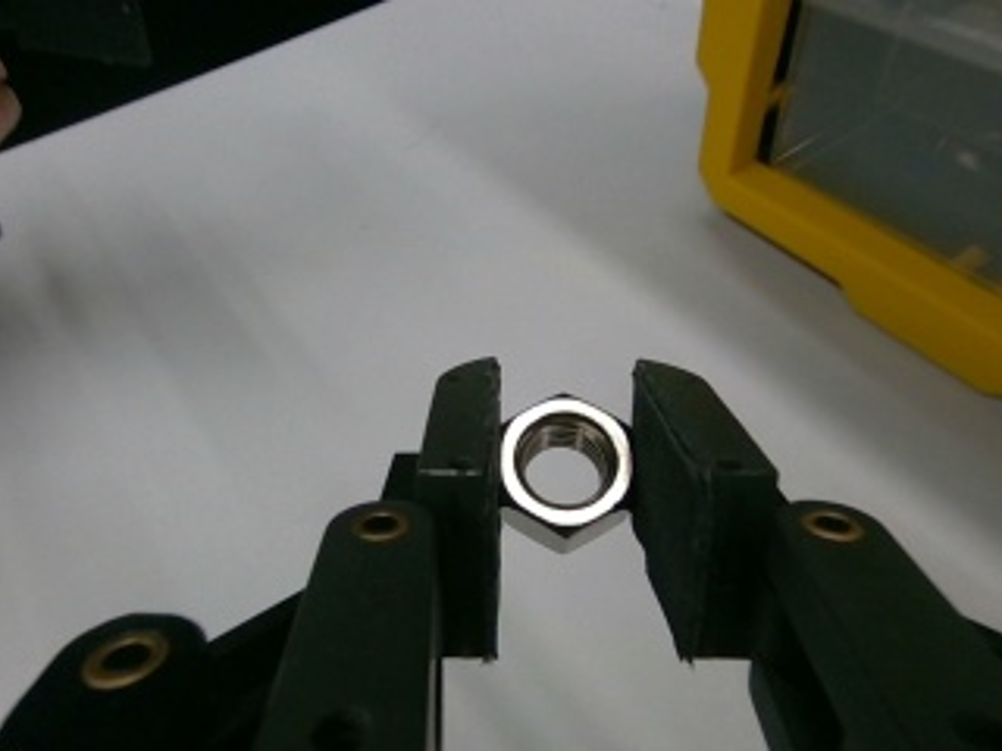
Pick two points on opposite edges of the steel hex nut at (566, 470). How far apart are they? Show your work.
Physical size ≈ 2.0 cm
Edges: (566, 395), (566, 549)
Apparent size = 549 - 395 = 154 px
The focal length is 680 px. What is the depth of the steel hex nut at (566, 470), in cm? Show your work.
Distance = focal length * physical size / apparent size = 680 * 2.0 / 154 = 8.8 cm
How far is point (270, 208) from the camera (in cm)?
30.8
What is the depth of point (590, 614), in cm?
18.2
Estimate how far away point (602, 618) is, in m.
0.182
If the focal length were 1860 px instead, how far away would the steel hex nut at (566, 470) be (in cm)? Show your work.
Distance = focal length * physical size / apparent size = 1860 * 2.0 / 154 = 24.2 cm
